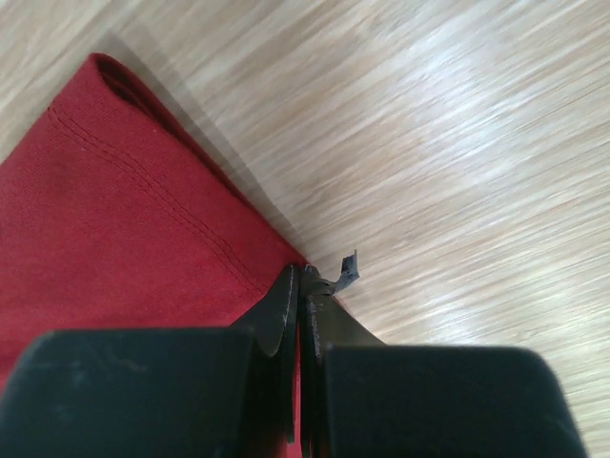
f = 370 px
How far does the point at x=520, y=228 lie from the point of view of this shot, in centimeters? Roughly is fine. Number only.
14
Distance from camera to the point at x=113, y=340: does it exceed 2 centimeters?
Yes.
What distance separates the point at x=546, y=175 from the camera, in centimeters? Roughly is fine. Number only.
12
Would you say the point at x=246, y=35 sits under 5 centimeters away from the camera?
No.
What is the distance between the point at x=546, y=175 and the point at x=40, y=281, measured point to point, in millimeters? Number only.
204
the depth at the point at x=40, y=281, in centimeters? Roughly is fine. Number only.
16
